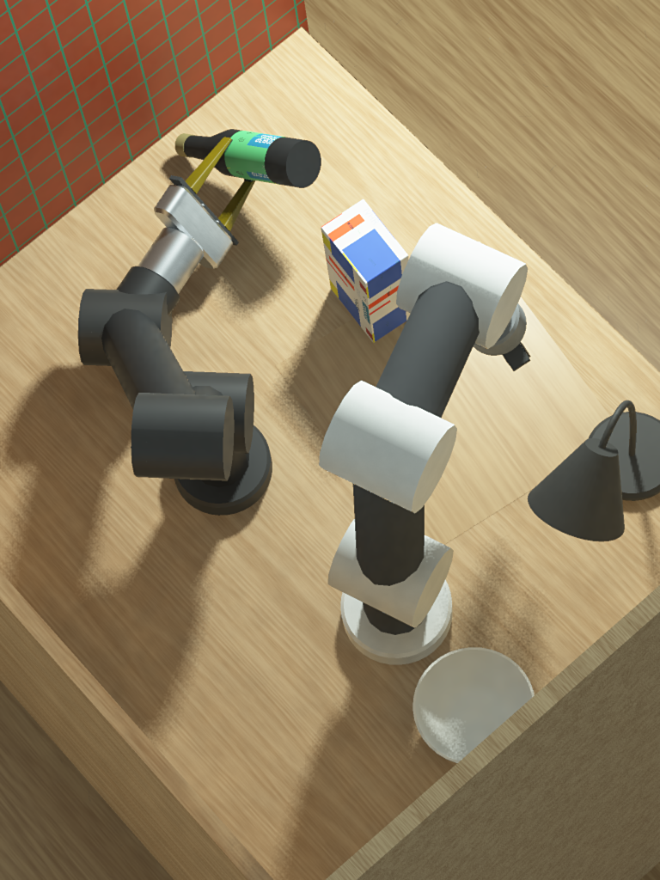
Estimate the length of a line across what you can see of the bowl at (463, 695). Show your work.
Actual size ≈ 13.8 cm
Edges: (420, 734), (507, 657)
Size in the image = √((507 - 420)² + (734 - 657)²) = 116 px
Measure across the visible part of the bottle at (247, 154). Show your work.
Actual size ≈ 5.9 cm
Edges: (244, 178), (251, 132)
Size in the image = √((251 - 244)² + (178 - 132)²) = 47 px
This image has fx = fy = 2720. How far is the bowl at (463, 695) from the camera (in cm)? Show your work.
Distance from the camera = focal length · actual size / size in the image = 2720 · 13.8 / 116 = 323.6 cm
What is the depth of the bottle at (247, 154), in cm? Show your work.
Distance from the camera = focal length · actual size / size in the image = 2720 · 5.9 / 47 = 341.4 cm
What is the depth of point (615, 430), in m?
3.368
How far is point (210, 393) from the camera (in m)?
3.157
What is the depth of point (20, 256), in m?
3.536
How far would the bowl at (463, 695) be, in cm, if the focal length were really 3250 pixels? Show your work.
Distance from the camera = focal length · actual size / size in the image = 3250 · 13.8 / 116 = 386.6 cm
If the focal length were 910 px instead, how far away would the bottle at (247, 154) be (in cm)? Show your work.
Distance from the camera = focal length · actual size / size in the image = 910 · 5.9 / 47 = 114.2 cm
